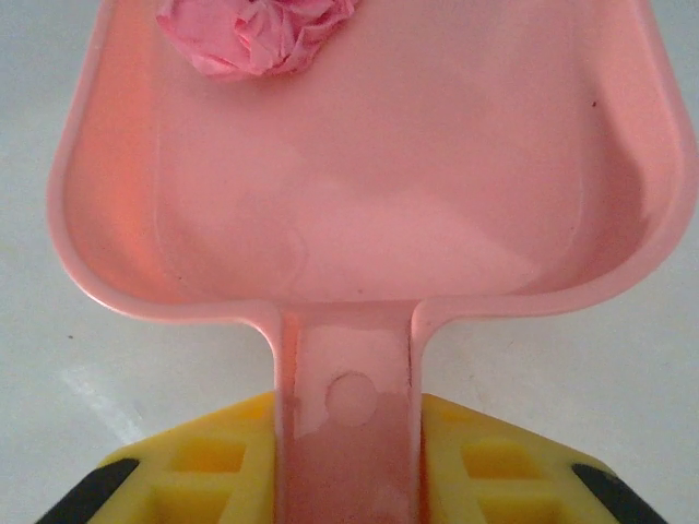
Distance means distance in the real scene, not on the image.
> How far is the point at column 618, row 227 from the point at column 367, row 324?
Just about 63 millimetres.
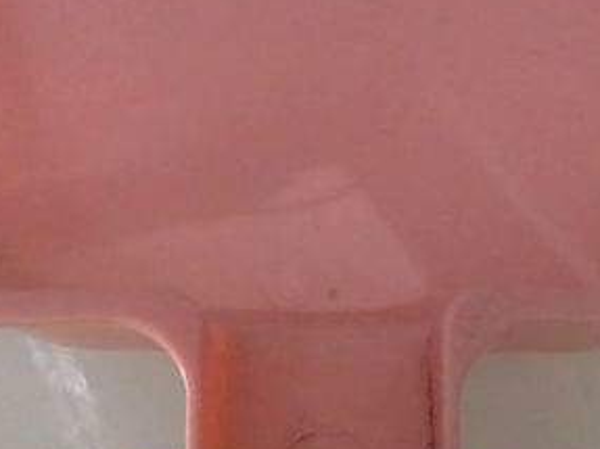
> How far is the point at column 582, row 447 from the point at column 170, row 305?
Just about 90 millimetres.
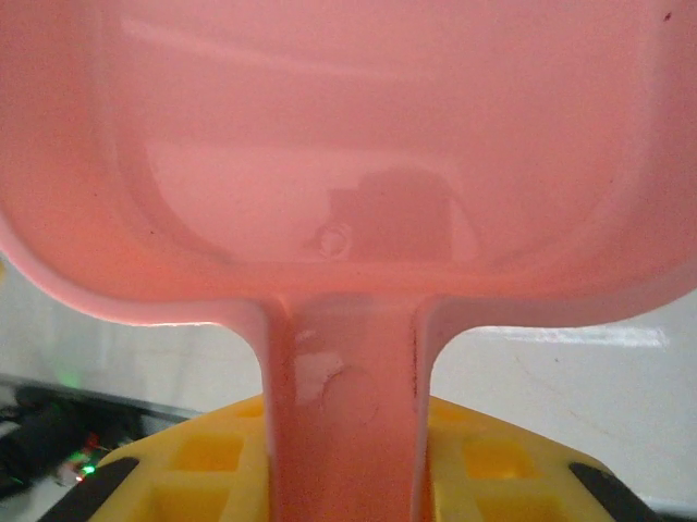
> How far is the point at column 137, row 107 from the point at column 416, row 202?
Just about 68 millimetres.
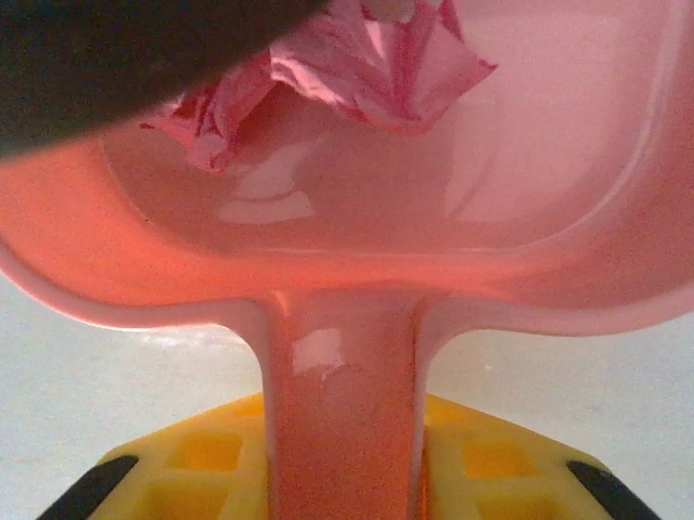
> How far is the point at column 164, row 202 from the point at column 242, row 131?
Just about 25 millimetres.
